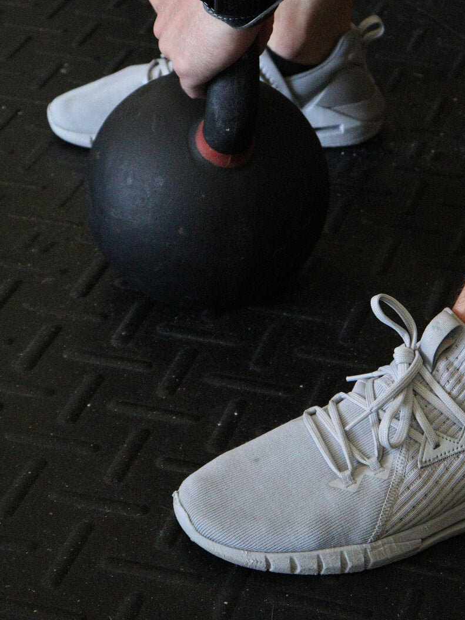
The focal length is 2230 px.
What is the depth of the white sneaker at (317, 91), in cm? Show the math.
Edge pixels: (57, 135), (371, 74)
True span across the view ≈ 27.0 cm
Span in pixels = √((371 - 57)² + (135 - 74)²) = 320 px
Distance = focal length × true span / span in pixels = 2230 × 27.0 / 320 = 188.2 cm
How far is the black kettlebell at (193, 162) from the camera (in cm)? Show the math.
Edge pixels: (249, 49), (247, 302)
True span across the view ≈ 18.7 cm
Span in pixels = √((249 - 247)² + (302 - 49)²) = 253 px
Distance = focal length × true span / span in pixels = 2230 × 18.7 / 253 = 164.8 cm
